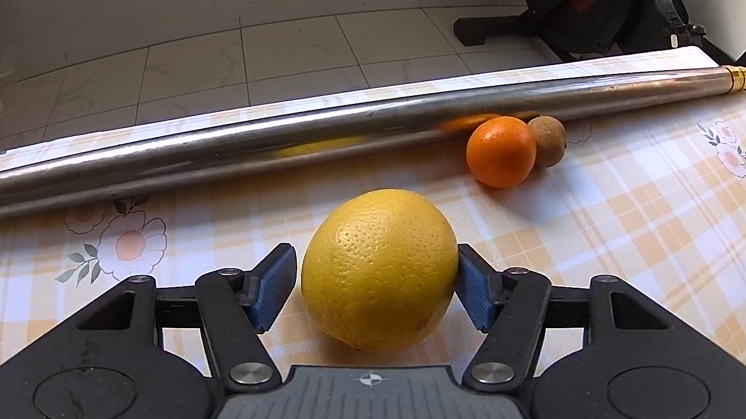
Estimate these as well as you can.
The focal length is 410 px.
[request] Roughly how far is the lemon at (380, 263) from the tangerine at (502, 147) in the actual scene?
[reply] about 4.0 inches
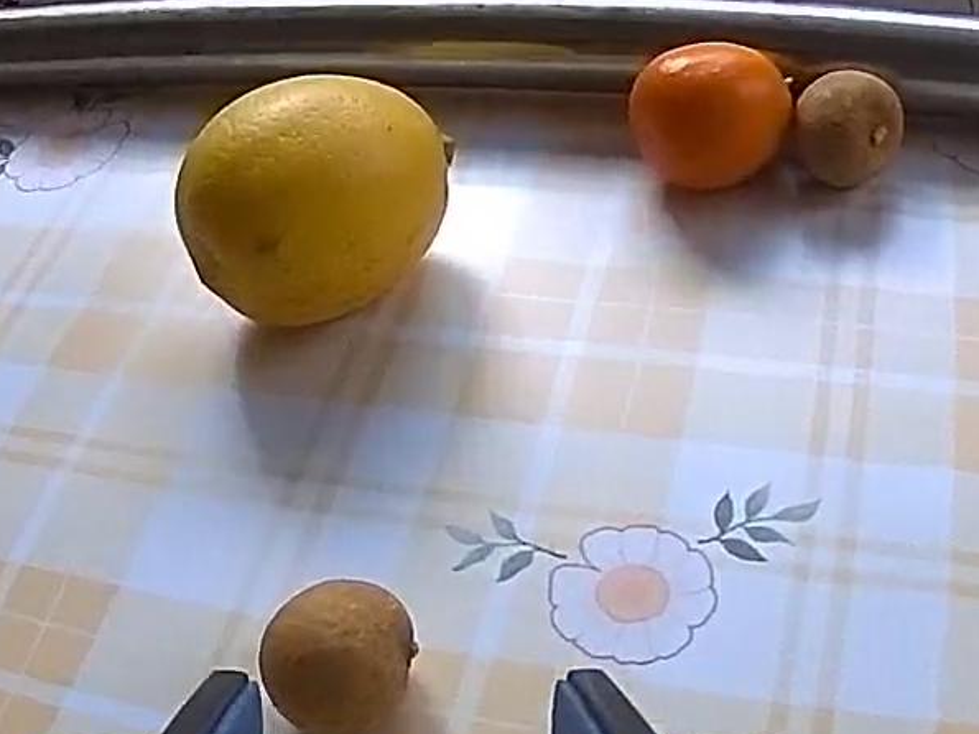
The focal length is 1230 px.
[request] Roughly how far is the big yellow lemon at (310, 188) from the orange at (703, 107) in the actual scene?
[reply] about 3.7 inches
